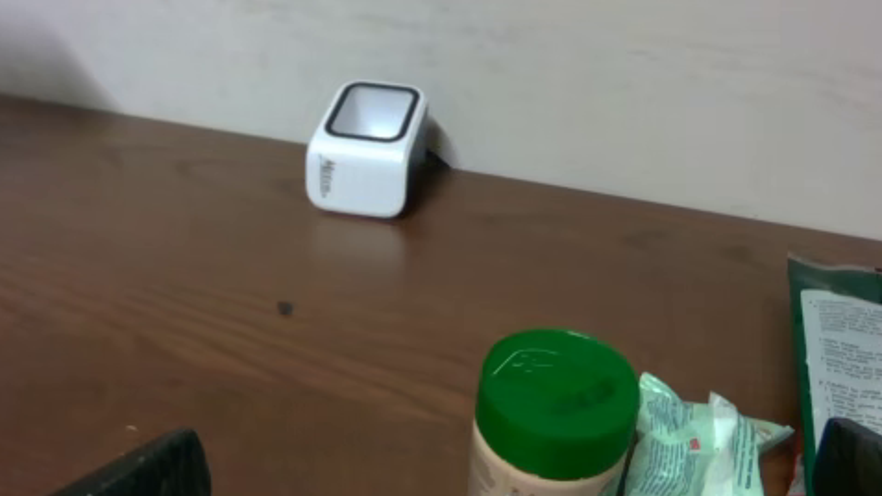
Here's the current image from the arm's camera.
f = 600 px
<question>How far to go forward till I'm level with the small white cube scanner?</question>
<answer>16.7 in.</answer>
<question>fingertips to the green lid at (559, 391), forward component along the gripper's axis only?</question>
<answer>4.8 in.</answer>
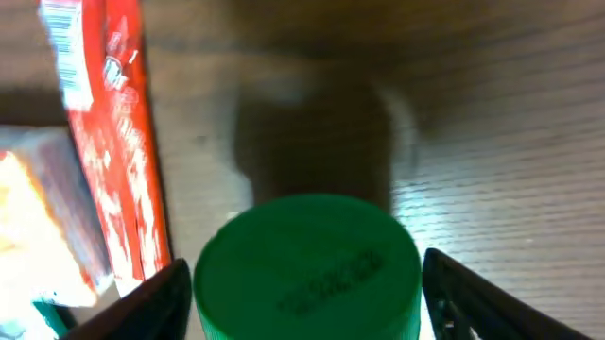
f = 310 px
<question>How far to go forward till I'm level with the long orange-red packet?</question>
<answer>1.5 in.</answer>
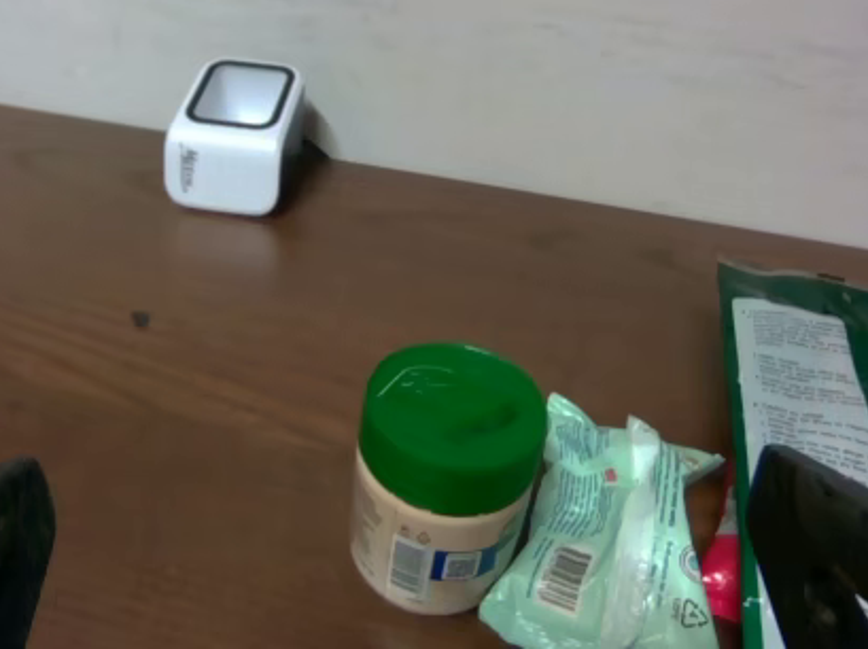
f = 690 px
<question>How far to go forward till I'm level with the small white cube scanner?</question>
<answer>16.7 in.</answer>
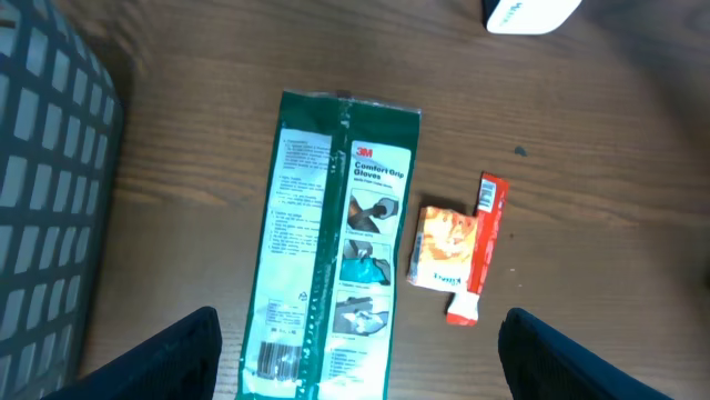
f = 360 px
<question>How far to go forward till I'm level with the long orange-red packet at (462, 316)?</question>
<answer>7.8 in.</answer>
